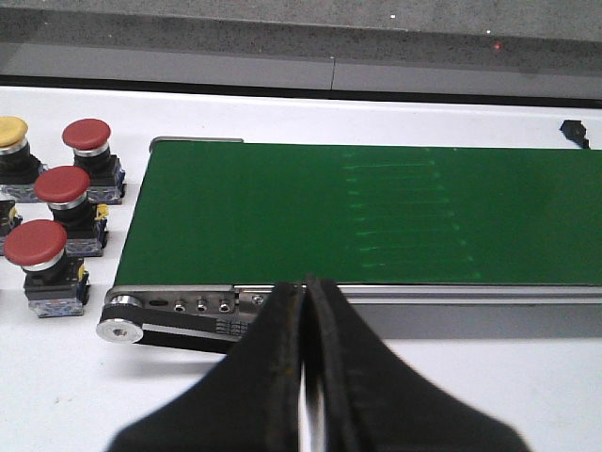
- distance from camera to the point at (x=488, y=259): 330mm
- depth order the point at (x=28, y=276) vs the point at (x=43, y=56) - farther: the point at (x=43, y=56)
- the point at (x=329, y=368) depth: 78mm
